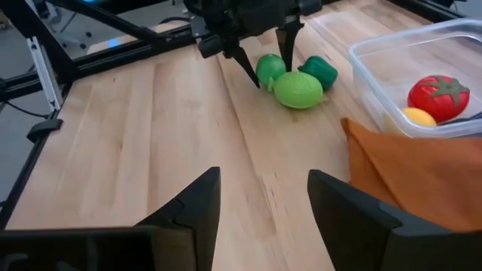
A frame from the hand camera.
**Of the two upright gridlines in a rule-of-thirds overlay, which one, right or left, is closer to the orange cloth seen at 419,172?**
right

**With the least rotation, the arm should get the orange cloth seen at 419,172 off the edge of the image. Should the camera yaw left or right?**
left

